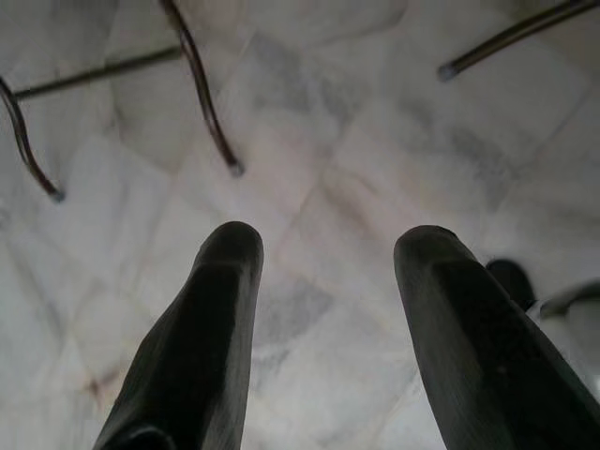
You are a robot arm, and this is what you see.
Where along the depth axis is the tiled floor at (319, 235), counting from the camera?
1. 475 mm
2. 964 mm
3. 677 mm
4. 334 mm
3. 677 mm

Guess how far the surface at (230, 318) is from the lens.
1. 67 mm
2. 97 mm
1. 67 mm

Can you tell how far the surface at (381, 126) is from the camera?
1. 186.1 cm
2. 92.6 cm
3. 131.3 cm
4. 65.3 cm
4. 65.3 cm

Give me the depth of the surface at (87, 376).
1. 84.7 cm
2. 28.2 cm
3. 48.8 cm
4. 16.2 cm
1. 84.7 cm

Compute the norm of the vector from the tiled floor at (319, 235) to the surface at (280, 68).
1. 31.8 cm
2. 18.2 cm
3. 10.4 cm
1. 31.8 cm

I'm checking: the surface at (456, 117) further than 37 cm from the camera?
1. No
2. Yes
2. Yes

